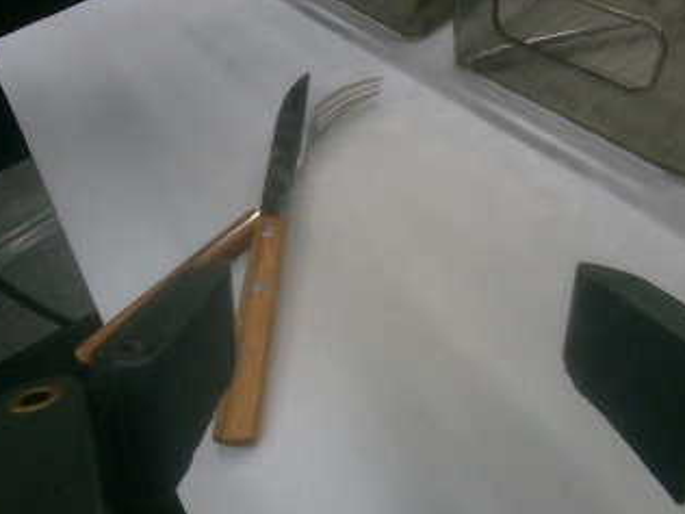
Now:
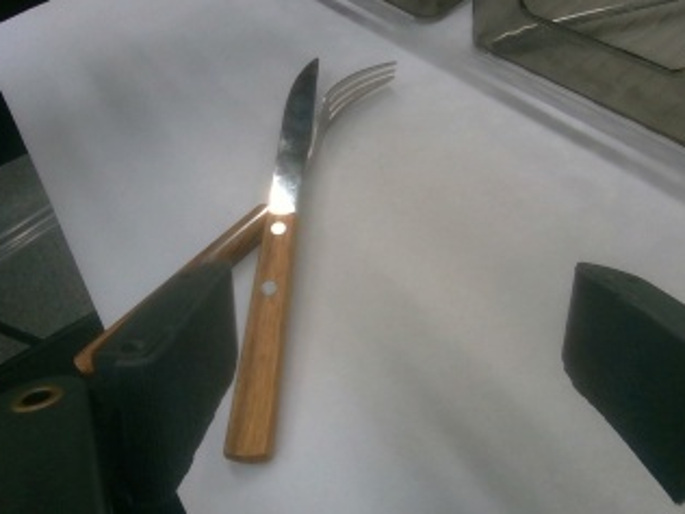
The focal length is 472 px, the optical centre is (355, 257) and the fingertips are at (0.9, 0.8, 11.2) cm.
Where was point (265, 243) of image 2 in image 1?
[254, 245]
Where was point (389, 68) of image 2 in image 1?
[375, 83]
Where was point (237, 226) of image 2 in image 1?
[228, 230]
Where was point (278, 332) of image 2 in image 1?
[265, 327]
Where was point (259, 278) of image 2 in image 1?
[248, 277]
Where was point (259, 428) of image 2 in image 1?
[245, 413]
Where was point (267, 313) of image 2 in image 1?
[255, 309]
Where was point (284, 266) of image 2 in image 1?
[272, 266]
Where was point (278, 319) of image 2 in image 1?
[265, 315]
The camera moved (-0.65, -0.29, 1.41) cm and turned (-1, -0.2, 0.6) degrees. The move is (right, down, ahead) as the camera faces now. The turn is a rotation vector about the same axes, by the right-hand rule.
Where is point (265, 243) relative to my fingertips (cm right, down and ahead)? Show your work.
Match in image 1: (254, 245)
Lens distortion: small
Without the rotation = (254, 245) rotated by (1, 0.2, -0.6) degrees = (256, 238)
Disparity in x = 256 − 265 = -9 px, too small to triangulate
Depth ≈ 19.2 cm
Right of the camera = (x − centre x) × depth / focal length = (265 − 355) × 19.2 / 472 = -3.7 cm
Down from the camera = (y − centre y) × depth / focal length = (243 − 257) × 19.2 / 472 = -0.6 cm
From the fingertips = (right, down, depth) − fingertips = (-3.7, -0.6, 19.2) − (0.9, 0.8, 11.2) = (-4.6, -1.4, 8.0) cm
Between the fingers? no
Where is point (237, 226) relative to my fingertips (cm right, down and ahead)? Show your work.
Match in image 1: (228, 230)
Lens distortion: small
Without the rotation = (228, 230) rotated by (1, 0.2, -0.6) degrees = (229, 223)
Disparity in x = 229 − 237 = -8 px, too small to triangulate
Depth ≈ 20.3 cm
Right of the camera = (x − centre x) × depth / focal length = (237 − 355) × 20.3 / 472 = -5.1 cm
Down from the camera = (y − centre y) × depth / focal length = (226 − 257) × 20.3 / 472 = -1.3 cm
From the fingertips = (right, down, depth) − fingertips = (-5.1, -1.3, 20.3) − (0.9, 0.8, 11.2) = (-6.0, -2.1, 9.1) cm
Between the fingers? no
